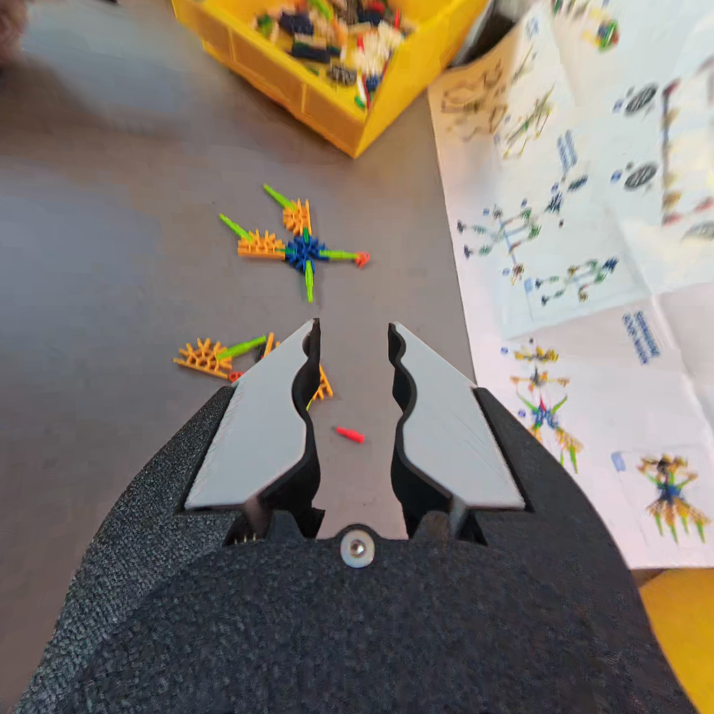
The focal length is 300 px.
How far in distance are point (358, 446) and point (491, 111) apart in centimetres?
41.3

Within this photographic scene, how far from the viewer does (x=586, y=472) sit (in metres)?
0.231

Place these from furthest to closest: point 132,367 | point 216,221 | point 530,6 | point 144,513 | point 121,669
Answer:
point 530,6
point 216,221
point 132,367
point 144,513
point 121,669

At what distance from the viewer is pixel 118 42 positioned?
28.2 centimetres

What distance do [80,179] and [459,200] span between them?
345 mm

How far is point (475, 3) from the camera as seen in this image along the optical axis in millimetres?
308

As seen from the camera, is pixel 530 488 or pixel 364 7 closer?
pixel 530 488

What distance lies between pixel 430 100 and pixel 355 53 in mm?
102

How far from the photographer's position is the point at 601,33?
25.1cm

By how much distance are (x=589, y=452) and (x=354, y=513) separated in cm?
18.9

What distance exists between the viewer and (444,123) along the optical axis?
363mm

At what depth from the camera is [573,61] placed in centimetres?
27.4

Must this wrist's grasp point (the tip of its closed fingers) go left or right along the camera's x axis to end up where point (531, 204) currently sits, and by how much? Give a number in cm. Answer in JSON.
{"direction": "right", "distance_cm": 17.2}

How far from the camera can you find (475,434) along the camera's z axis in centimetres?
7.9

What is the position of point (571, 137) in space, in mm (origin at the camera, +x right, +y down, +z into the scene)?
(191, -195, 266)

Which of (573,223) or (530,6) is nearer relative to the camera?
(573,223)

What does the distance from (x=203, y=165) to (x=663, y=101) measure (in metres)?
0.358

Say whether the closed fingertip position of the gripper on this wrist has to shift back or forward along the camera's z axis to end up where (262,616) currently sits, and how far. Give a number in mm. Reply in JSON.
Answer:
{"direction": "back", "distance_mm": 109}

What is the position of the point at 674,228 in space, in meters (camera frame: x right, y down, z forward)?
(0.219, -0.089, 0.206)

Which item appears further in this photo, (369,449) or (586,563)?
(369,449)

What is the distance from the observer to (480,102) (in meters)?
0.366

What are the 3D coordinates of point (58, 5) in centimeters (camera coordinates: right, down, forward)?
(-27.7, -32.6, 27.8)

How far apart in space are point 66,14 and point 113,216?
0.741ft

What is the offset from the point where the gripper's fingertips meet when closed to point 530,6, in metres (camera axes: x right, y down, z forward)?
(0.219, -0.428, 0.226)

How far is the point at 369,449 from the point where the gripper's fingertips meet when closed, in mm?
116

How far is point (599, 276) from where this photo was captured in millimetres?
239

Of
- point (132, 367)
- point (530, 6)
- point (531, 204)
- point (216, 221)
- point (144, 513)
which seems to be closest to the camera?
point (144, 513)
